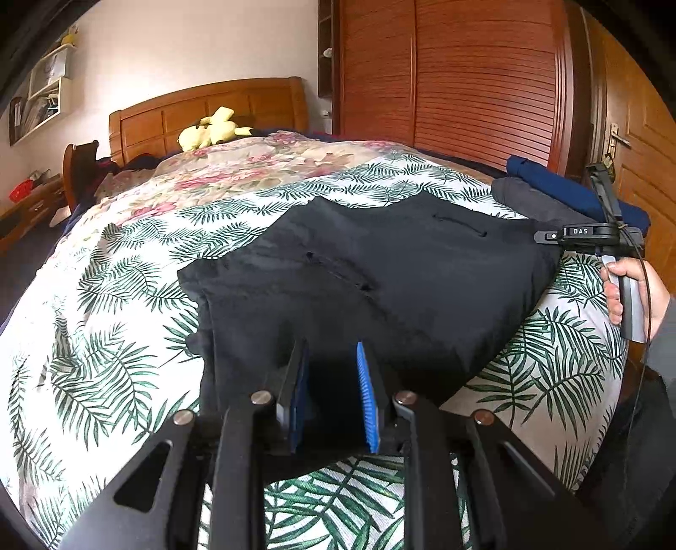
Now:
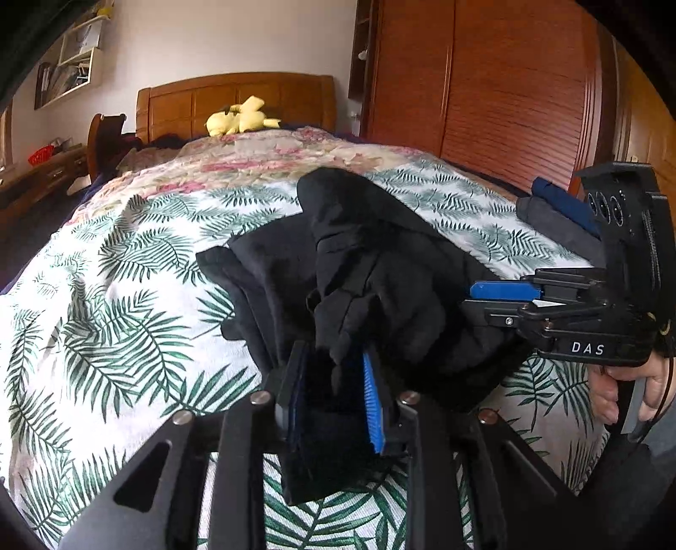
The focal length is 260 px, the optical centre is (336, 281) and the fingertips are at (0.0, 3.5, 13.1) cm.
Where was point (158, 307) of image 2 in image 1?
[129, 339]
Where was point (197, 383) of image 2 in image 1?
[160, 411]
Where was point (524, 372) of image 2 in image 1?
[501, 372]
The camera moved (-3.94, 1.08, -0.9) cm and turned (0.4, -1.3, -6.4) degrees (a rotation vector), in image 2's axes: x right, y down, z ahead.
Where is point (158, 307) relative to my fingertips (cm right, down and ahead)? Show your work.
Match in image 1: (129, 339)
Lens distortion: too large to triangulate
Depth ≈ 22.5 cm
Right of the camera ≈ -18.6 cm
Down from the camera ≈ 2.7 cm
From the fingertips = (right, down, depth) - fingertips = (-18.6, 2.7, 22.5) - (0.0, 3.5, 13.1) = (-18.6, -0.8, 9.4) cm
Between the fingers? no
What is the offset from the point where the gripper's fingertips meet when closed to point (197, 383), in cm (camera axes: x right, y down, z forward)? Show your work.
Match in image 1: (160, 411)
Lens distortion: too large to triangulate
Depth ≈ 15.9 cm
Right of the camera ≈ -10.1 cm
Down from the camera ≈ 7.4 cm
From the fingertips = (right, down, depth) - fingertips = (-10.1, 7.4, 15.9) - (0.0, 3.5, 13.1) = (-10.1, 3.9, 2.8) cm
Between the fingers? no
